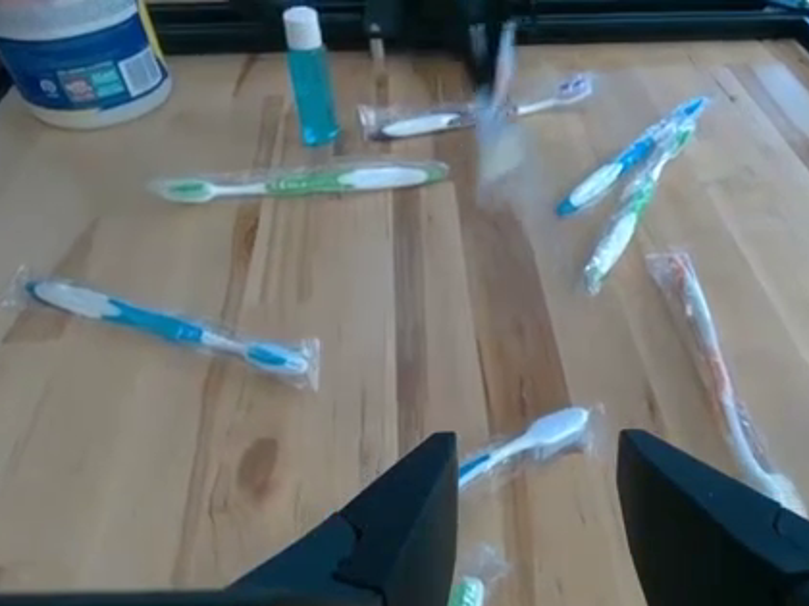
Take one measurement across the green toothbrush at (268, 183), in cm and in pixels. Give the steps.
Actual span ≈ 20.2 cm
Edges: (153, 192), (447, 170)
Span in pixels = sqrt((447 - 153)^2 + (192 - 170)^2) = 295 px
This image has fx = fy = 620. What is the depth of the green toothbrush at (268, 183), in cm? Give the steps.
Depth = focal length * actual span / span in pixels = 620 * 20.2 / 295 = 42.5 cm
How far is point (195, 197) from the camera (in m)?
0.41
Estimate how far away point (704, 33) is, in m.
0.60
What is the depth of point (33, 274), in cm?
36.6
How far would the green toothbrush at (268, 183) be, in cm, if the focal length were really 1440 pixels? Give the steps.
Depth = focal length * actual span / span in pixels = 1440 * 20.2 / 295 = 98.6 cm
